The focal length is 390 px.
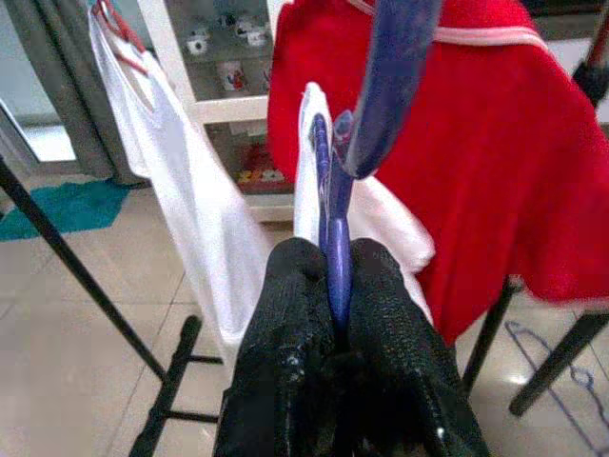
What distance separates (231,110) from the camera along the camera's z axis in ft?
3.215

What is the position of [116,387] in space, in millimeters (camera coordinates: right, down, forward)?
(-448, 390, 899)

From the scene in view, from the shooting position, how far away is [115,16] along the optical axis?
37.4 centimetres

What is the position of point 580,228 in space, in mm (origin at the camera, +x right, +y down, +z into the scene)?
(202, 4, 282)

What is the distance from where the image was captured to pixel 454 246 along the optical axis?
356 mm

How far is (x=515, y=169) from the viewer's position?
0.290m

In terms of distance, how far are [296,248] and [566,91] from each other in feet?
0.853

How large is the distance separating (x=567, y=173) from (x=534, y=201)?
3.1cm

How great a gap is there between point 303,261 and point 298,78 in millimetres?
377

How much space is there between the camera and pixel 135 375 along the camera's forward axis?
920 millimetres

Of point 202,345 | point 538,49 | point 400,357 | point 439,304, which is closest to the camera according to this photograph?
point 400,357

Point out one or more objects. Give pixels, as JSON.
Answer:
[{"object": "purple hanger", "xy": [382, 85]}]

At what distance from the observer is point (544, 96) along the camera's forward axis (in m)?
0.258

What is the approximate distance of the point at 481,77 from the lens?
0.277 meters

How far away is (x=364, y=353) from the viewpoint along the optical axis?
0.203 ft

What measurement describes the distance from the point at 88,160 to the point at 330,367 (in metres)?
1.545

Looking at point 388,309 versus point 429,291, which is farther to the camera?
point 429,291

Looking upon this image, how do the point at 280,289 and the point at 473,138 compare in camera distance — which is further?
the point at 473,138
